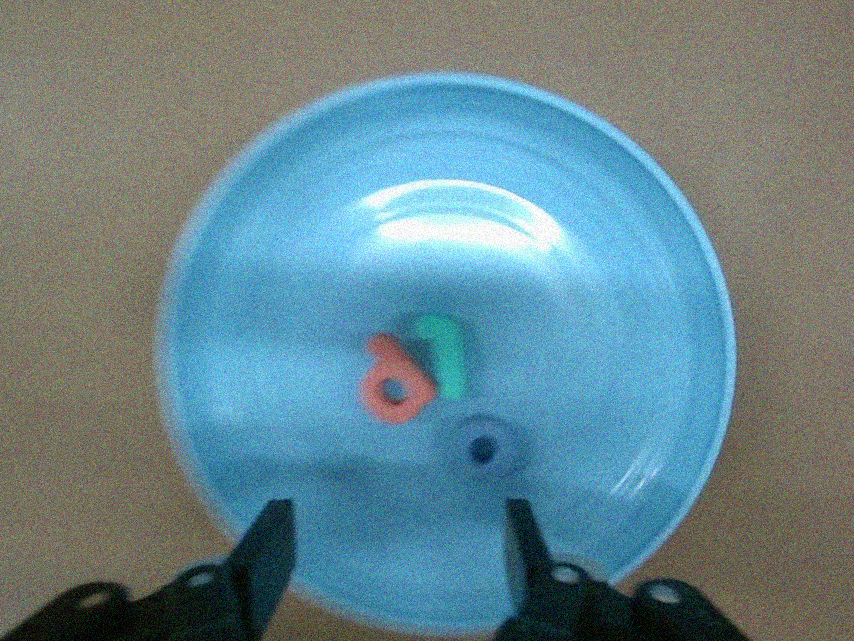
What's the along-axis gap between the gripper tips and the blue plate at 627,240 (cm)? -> Roughly 2.3 centimeters ahead of the tips.
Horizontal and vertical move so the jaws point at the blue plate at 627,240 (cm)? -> 7.8 centimeters right and 9.1 centimeters up, roughly.
